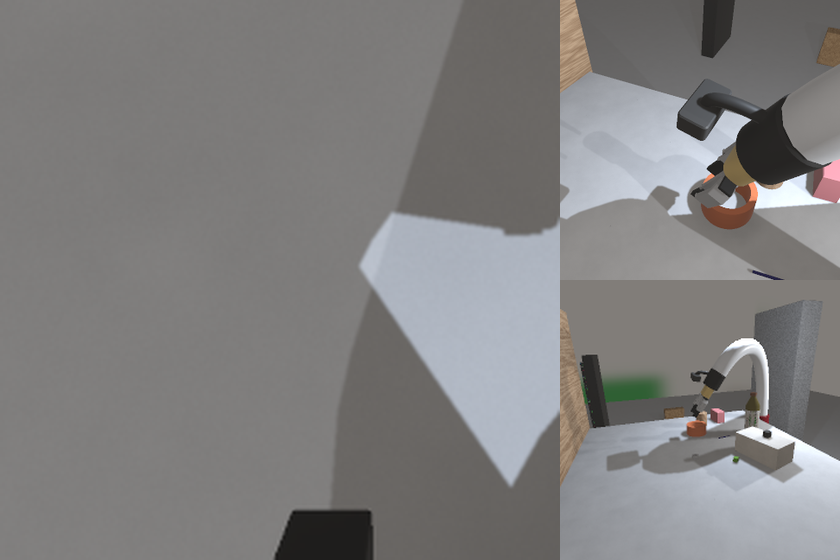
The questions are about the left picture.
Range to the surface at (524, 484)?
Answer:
276 millimeters
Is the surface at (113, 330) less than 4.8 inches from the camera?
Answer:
no
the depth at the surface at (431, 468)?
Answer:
276 millimeters
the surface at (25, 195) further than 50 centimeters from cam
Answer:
no
